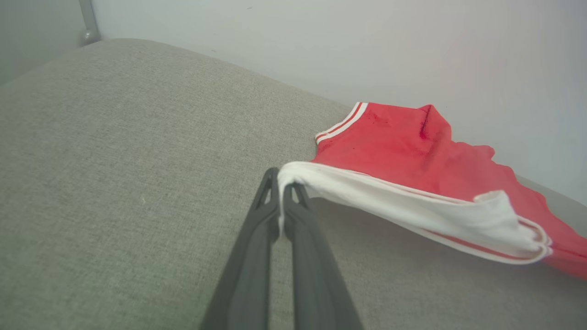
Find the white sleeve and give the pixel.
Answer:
(390,202)

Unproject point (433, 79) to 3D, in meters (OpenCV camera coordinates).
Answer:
(0.306, -0.171, 0.481)

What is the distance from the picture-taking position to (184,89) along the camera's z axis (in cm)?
26.8

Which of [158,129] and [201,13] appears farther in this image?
[201,13]

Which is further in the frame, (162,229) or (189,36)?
(189,36)

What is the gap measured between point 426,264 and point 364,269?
0.067 metres

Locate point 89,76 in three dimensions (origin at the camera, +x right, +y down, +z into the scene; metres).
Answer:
(-0.226, -0.090, 0.242)

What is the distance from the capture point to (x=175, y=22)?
483 mm

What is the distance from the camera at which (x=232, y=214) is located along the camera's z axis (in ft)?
0.579

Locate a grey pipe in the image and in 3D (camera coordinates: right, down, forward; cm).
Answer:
(89,23), at (-46.7, -31.1, 49.2)

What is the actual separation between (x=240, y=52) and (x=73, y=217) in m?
0.459

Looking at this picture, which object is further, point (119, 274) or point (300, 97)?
point (300, 97)

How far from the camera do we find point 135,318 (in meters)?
0.120

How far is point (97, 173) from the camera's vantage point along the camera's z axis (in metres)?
0.167

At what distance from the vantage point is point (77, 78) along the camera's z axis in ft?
0.774

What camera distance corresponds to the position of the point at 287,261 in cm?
16.5

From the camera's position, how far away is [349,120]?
30.0 cm

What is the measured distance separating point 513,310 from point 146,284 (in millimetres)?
308

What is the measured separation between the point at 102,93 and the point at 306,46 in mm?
375
